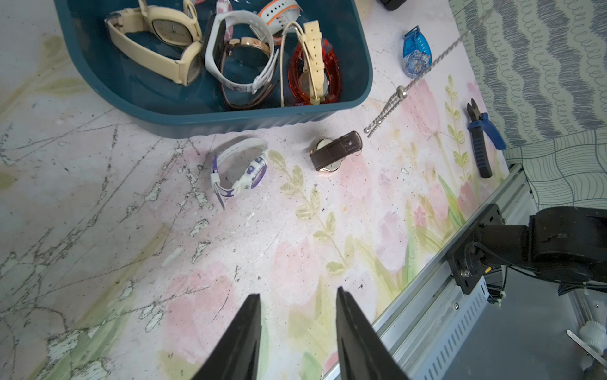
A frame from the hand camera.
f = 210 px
> Which ways, and how much each, should the gripper shift so its fingertips land on the brown-strapped watch at <334, 153>?
a: 2 in right / 0 in up / 6 in forward
b: 2 in left / 0 in up / 6 in forward
a: 2 in right / 0 in up / 6 in forward
